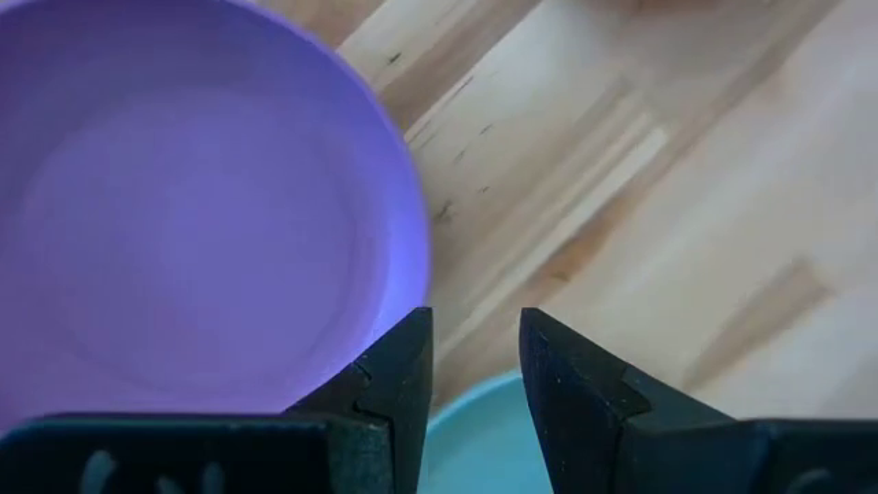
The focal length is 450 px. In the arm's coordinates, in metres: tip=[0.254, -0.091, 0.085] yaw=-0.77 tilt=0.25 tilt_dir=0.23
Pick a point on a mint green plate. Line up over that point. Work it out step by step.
Mint green plate: at (473, 438)
Spot straight below the gripper: (435, 263)
Gap right in the image ~ 0.018 m
Gap up in the image ~ -0.087 m
Image right, in the arm's axes = (cos(yaw), sin(yaw)) = (cos(-0.77), sin(-0.77)) = (0.718, -0.696)
Image up, in the arm's axes = (-sin(yaw), cos(yaw)) = (0.696, 0.718)
Move = gap right * image right + gap up * image up = 0.018 * (0.718, -0.696) + (-0.087) * (0.696, 0.718) = (-0.048, -0.075) m
Goal = tip + move = (0.254, -0.091) + (-0.048, -0.075) = (0.206, -0.166) m
Distance to move = sqrt((-0.048)**2 + (-0.075)**2) = 0.089 m
Lined up before the move (within 0.02 m)? 0.089 >= 0.02, so no
